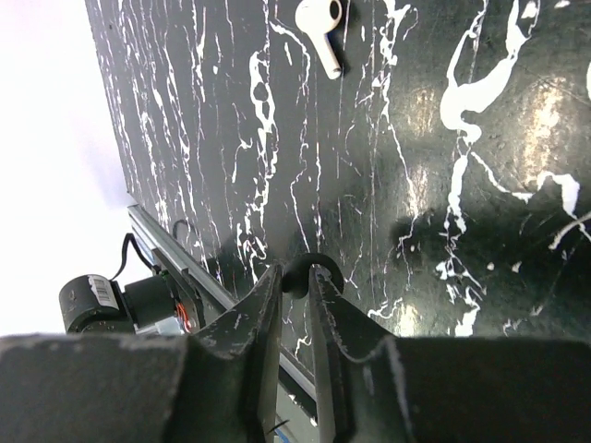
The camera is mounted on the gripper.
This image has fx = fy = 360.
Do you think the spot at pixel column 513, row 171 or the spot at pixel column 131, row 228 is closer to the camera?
The spot at pixel column 513, row 171 sits closer.

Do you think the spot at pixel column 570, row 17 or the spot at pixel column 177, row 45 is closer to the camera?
The spot at pixel column 570, row 17 sits closer.

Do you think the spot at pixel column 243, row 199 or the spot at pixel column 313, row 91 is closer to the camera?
The spot at pixel column 313, row 91 sits closer.

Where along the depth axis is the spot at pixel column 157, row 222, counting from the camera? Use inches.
It's 22.5 in away.

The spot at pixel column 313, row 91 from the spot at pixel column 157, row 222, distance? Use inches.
Roughly 18.3 in.

